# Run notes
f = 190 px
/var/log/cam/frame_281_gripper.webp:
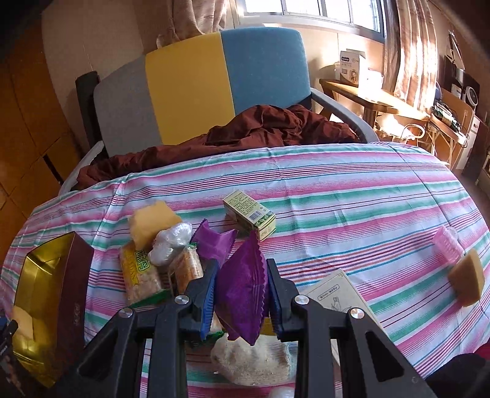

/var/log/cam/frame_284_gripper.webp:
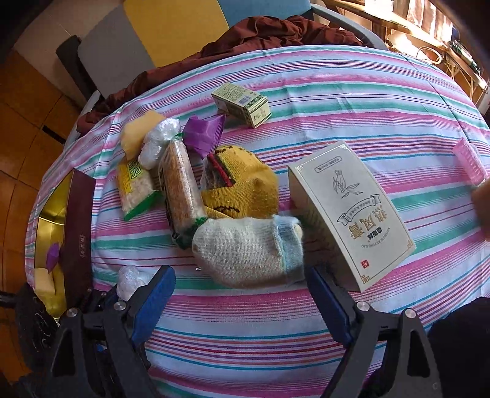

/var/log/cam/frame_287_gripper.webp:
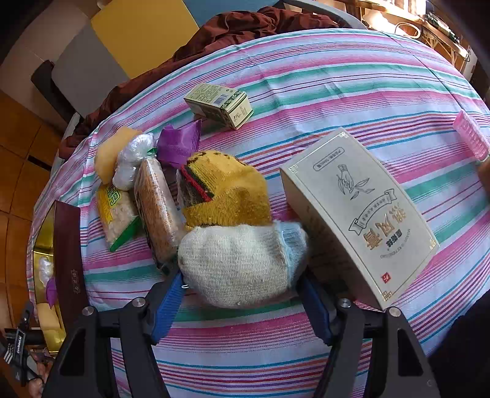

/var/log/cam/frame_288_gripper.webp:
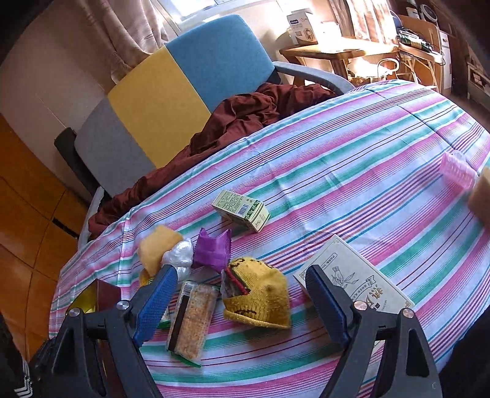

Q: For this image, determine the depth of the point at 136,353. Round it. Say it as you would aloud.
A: Five centimetres.
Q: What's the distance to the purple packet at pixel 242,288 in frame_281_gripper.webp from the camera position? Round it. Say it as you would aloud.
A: Nine centimetres.
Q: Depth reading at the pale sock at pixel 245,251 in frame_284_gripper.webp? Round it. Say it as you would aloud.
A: Eleven centimetres.
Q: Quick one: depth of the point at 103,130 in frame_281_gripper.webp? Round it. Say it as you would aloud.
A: Seventy-five centimetres.
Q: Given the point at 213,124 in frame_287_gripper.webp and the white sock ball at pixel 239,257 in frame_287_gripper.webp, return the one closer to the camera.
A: The white sock ball at pixel 239,257 in frame_287_gripper.webp.
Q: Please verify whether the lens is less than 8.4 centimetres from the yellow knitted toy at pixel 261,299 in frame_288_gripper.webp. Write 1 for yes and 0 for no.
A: 0
